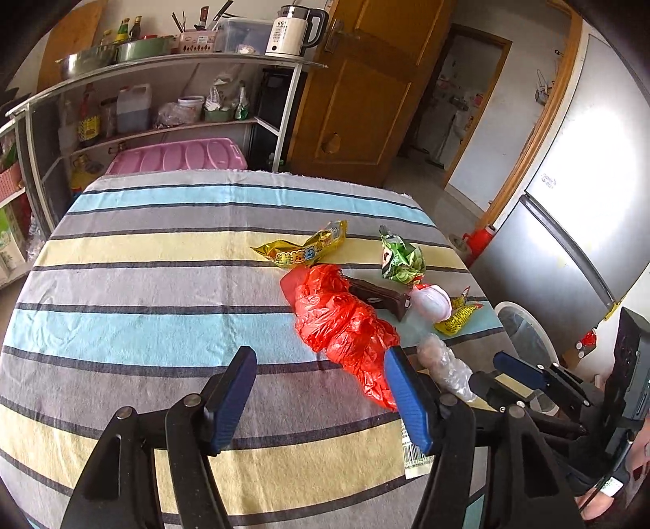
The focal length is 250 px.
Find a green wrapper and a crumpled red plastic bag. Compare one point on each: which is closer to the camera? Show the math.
Green wrapper: pixel (402, 259), depth ≈ 22.1 cm
Crumpled red plastic bag: pixel (345, 322), depth ≈ 15.8 cm
Depths: 15.8 < 22.1
Closer to the camera: crumpled red plastic bag
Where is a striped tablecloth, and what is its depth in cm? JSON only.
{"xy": [142, 285], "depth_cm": 17.9}
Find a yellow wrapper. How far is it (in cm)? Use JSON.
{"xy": [305, 248], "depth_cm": 22.4}
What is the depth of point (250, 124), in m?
1.02
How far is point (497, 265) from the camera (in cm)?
68.3
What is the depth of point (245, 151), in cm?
117.9
